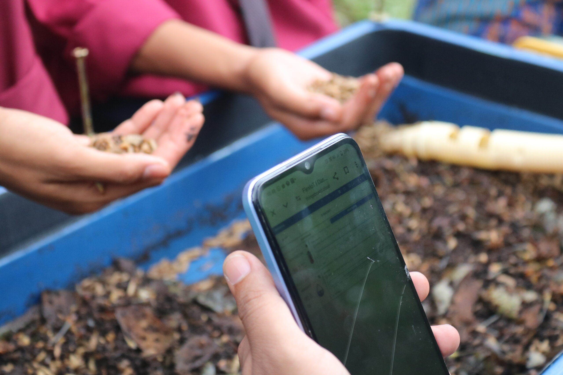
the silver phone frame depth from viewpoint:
44.6cm
